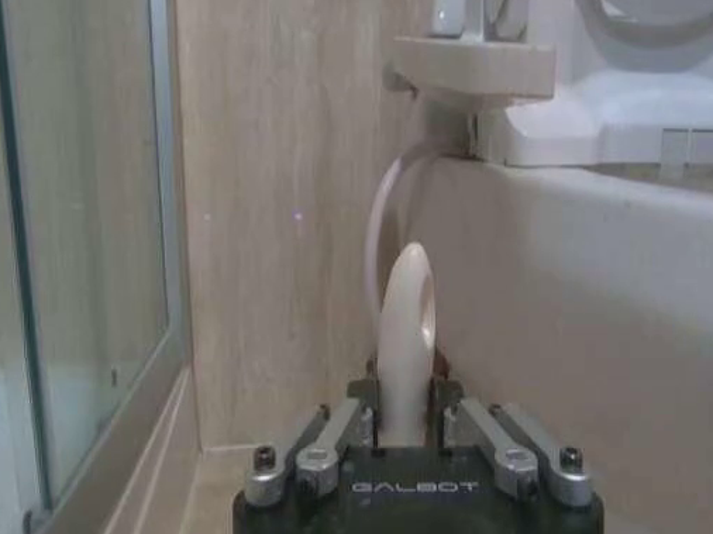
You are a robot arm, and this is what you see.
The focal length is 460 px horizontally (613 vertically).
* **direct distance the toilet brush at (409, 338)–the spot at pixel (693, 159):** 425 mm
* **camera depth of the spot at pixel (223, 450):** 734 mm
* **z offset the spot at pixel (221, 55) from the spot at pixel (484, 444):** 571 mm
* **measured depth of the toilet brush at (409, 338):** 199 mm
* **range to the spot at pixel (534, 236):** 345 mm
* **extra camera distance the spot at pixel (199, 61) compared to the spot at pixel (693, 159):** 260 mm
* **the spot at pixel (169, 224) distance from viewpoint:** 702 mm
